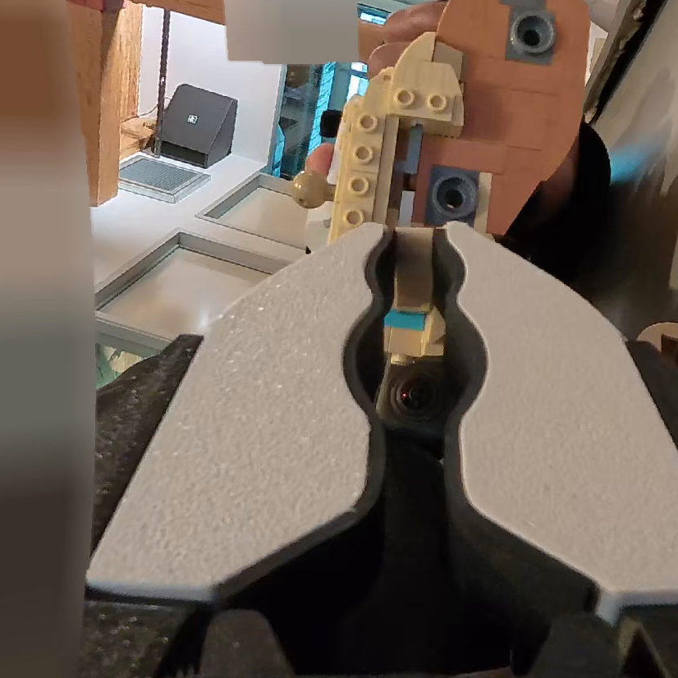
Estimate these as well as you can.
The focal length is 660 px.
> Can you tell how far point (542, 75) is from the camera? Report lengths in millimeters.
167 mm
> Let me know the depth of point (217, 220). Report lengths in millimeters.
4003 mm
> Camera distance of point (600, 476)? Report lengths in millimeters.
74 mm
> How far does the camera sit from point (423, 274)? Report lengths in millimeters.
140 mm
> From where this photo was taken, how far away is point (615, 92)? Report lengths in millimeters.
401 mm
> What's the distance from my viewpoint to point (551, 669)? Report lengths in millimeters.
58 mm
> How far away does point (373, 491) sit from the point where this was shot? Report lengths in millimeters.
75 mm
